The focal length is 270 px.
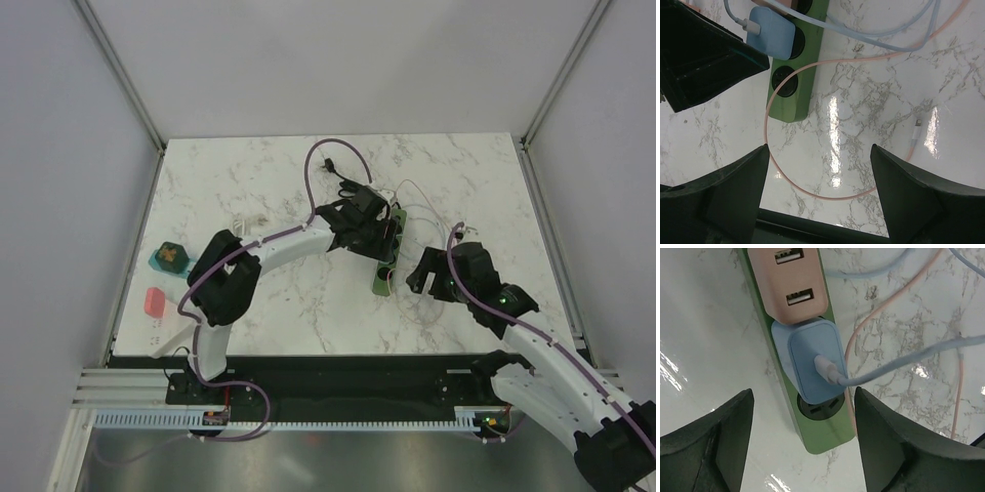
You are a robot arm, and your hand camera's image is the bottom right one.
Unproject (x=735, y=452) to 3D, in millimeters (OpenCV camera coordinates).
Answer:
(-37, 35, 112)

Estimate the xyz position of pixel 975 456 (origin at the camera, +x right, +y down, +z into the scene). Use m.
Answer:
(0.035, 0.020, 0.064)

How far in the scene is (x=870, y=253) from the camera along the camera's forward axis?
20.7 centimetres

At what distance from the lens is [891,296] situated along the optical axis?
0.740 ft

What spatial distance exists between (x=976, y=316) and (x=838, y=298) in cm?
15.1

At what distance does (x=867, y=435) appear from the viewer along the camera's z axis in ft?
0.40

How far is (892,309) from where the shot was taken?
0.755ft

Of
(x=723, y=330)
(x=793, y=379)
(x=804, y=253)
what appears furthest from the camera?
(x=723, y=330)

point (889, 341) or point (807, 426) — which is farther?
point (889, 341)

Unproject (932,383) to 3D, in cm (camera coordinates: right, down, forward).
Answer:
(10.9, 1.3, 27.4)

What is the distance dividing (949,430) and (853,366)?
0.15 m

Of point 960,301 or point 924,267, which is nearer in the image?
point 924,267

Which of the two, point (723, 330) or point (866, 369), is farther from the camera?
point (866, 369)

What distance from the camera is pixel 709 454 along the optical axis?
0.08 m

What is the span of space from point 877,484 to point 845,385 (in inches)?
1.60

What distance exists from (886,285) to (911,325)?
0.150 feet

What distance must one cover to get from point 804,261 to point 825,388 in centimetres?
6.3

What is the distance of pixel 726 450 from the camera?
0.10m

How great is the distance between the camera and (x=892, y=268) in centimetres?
21.8

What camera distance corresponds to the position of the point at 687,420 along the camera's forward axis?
7.62 inches

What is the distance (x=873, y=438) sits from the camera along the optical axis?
0.365ft

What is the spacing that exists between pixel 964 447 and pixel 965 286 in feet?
0.73

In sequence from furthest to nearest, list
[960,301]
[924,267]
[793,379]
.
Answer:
[960,301] → [924,267] → [793,379]
